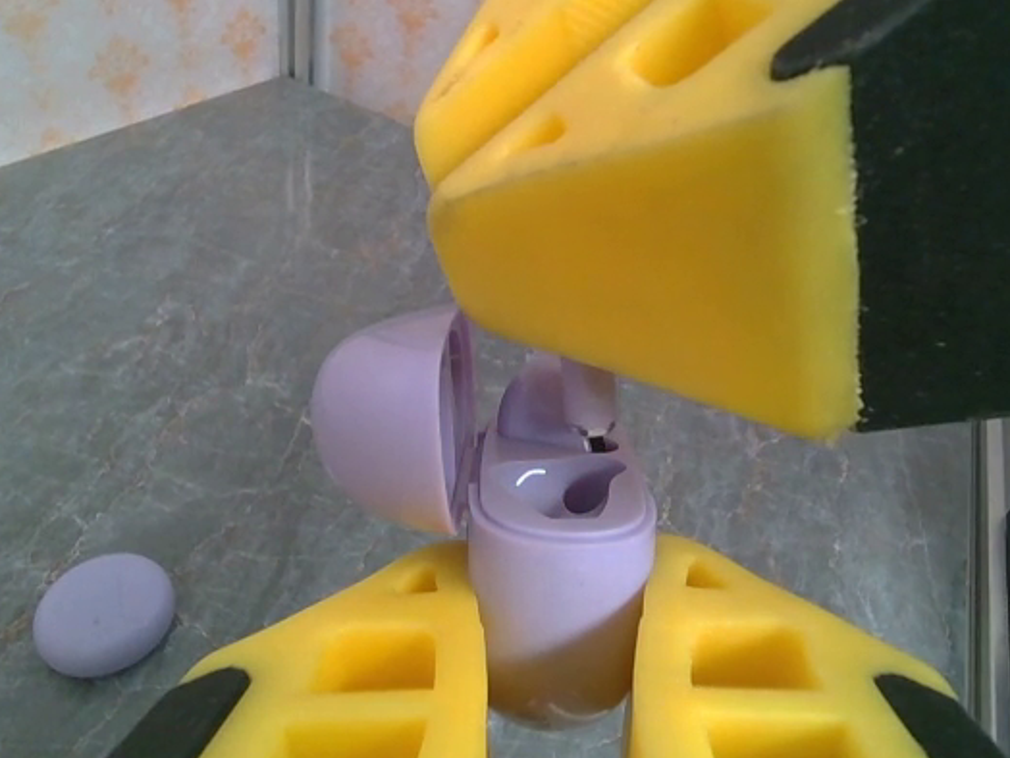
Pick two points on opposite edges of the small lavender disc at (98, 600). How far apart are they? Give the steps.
Actual size ≈ 4.7 cm
Edge pixels: (86, 562), (122, 670)
Size in the image = √((122 - 86)² + (670 - 562)²) = 114 px
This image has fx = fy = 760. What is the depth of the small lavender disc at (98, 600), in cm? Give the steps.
Distance = focal length × actual size / size in the image = 760 × 4.7 / 114 = 31.3 cm
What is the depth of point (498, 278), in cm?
7.0
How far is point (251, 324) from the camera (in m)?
0.473
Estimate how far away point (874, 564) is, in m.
0.419
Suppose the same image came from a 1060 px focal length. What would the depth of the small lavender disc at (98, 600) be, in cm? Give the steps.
Distance = focal length × actual size / size in the image = 1060 × 4.7 / 114 = 43.7 cm
